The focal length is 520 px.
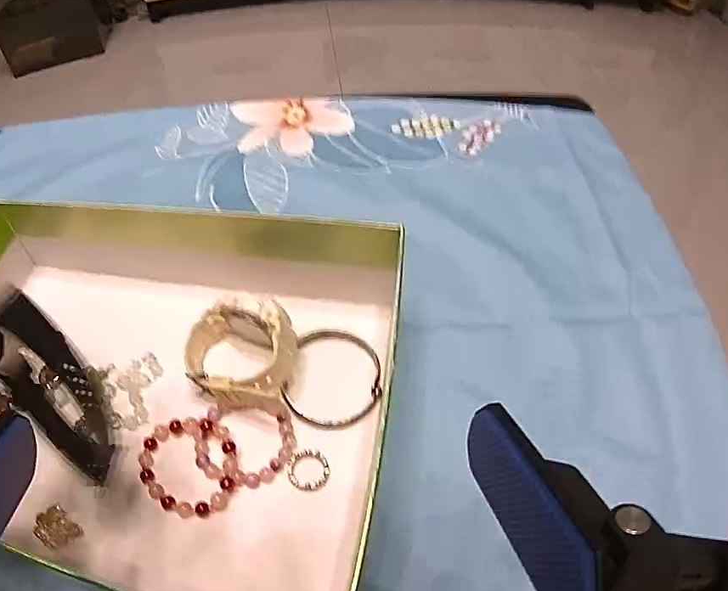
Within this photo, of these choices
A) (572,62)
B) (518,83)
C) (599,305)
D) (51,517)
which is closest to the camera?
(51,517)

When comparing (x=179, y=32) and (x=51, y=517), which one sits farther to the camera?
(x=179, y=32)

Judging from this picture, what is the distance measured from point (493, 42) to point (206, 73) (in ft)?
2.956

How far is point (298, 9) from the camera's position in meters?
1.614

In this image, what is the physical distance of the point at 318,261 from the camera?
303mm

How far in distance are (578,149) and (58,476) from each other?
0.482 m

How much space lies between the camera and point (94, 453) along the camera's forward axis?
20.3 centimetres

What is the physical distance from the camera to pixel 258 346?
12.31 inches

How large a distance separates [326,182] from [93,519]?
29.4 cm

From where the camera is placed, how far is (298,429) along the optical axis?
0.282 metres

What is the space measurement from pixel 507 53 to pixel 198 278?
57.36 inches

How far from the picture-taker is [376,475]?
196mm

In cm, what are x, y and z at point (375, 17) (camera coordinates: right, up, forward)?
(7.2, 92.1, 157.8)

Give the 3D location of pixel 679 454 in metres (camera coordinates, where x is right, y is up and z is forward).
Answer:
(0.202, -0.099, 0.274)

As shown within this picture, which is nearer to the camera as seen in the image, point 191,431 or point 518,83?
point 191,431

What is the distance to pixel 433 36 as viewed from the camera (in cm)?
149.7

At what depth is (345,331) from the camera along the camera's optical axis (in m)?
0.314

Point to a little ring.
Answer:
(308, 467)
